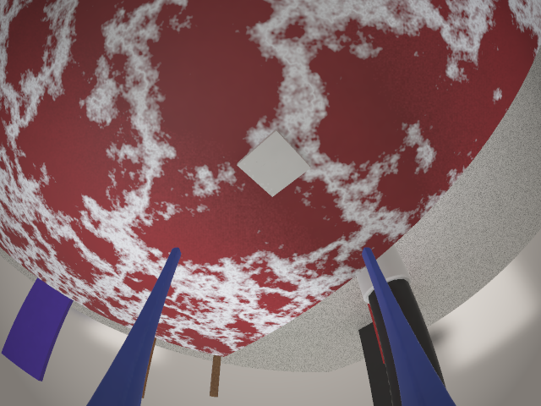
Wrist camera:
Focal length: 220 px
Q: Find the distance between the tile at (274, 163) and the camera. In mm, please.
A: 200 millimeters
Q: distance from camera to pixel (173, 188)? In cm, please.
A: 21.9 centimeters
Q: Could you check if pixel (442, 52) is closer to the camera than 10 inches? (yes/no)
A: yes
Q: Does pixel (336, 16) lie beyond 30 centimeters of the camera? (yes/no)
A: no
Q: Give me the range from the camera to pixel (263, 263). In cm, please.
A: 29.1 centimeters
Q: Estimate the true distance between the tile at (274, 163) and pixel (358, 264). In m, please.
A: 0.202 meters
